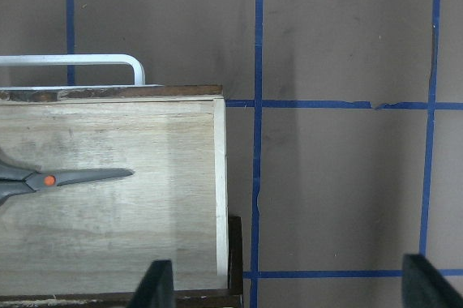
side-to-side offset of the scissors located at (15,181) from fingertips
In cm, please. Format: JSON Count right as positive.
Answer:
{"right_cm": -26.0}
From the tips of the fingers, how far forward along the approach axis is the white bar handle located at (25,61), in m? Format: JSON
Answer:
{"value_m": 0.203}
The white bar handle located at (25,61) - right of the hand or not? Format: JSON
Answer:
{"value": false}
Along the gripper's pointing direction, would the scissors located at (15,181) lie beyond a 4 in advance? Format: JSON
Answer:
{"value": true}
